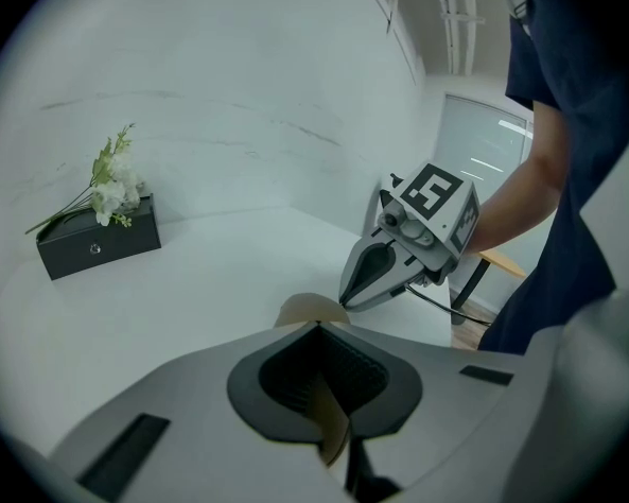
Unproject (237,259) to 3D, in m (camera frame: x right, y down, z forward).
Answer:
(-0.141, 0.015, 0.275)

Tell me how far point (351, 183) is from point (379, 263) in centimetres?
83.8

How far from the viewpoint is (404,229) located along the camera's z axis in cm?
16.4

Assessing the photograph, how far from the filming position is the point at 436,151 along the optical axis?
1.591 m

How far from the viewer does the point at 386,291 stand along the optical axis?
161mm

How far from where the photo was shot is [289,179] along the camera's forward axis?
0.571 m

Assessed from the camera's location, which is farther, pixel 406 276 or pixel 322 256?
pixel 322 256

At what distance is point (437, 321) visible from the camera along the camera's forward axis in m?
0.221

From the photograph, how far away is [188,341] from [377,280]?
0.714ft

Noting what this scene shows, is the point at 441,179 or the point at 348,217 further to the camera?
the point at 348,217

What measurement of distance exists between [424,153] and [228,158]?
7.711 feet

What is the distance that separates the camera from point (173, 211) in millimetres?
331

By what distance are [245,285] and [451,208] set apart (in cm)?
26.6

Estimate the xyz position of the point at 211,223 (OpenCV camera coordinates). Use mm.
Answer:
(-270, -72, 375)

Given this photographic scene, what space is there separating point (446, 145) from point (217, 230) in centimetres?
261.0

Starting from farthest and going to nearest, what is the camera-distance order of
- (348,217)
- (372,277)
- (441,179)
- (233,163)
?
(348,217) > (233,163) > (372,277) > (441,179)

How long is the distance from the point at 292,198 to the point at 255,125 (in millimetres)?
307

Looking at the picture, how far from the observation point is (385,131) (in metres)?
0.924

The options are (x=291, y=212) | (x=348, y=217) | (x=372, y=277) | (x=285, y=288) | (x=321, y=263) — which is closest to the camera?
(x=372, y=277)

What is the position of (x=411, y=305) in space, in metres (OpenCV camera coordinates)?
(0.169, 0.096, 0.250)

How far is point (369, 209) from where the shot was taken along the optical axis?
1307mm

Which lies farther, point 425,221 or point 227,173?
point 227,173

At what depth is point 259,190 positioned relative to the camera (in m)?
0.501
